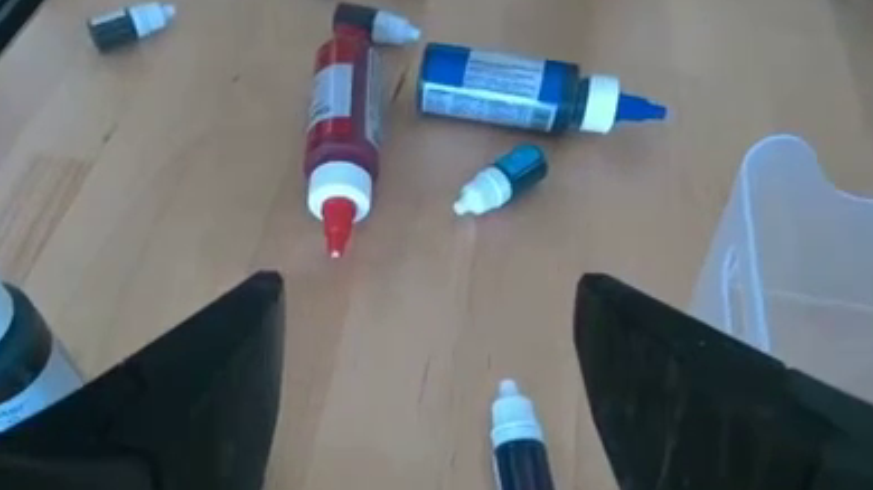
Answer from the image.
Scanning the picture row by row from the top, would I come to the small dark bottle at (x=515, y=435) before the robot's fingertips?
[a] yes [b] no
[b] no

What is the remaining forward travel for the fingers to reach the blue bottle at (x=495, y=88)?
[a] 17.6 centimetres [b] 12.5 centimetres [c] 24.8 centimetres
[c] 24.8 centimetres

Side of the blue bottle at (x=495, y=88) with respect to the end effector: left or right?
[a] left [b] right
[b] right

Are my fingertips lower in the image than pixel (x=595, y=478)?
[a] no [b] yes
[a] no

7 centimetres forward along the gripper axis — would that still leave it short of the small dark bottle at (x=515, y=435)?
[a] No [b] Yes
[b] Yes

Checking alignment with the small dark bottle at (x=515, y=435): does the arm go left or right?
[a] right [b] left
[a] right

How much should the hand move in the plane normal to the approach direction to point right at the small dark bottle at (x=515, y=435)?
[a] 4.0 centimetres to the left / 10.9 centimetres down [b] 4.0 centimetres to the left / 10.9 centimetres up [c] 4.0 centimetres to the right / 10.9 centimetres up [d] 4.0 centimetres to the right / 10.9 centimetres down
[d] 4.0 centimetres to the right / 10.9 centimetres down

